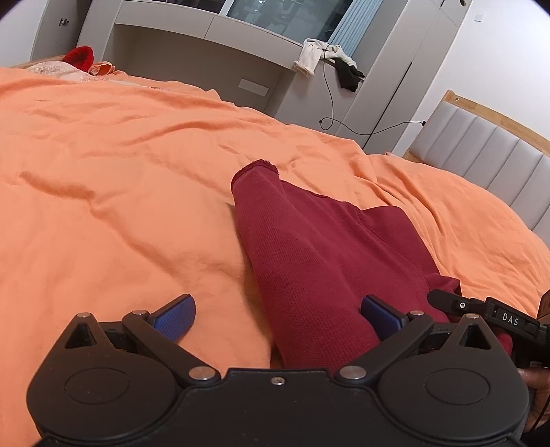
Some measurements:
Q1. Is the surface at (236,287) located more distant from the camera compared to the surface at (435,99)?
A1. No

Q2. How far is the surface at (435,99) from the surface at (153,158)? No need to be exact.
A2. 2109 millimeters

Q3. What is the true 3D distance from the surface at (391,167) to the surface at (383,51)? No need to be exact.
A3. 1457 millimeters

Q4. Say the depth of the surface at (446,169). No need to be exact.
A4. 1126 millimeters

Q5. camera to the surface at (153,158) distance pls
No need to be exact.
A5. 265 millimeters

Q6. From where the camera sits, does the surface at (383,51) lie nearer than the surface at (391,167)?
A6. No

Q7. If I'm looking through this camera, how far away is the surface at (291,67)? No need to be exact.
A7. 1445 millimeters

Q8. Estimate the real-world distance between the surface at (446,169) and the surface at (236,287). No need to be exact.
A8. 1374 millimeters

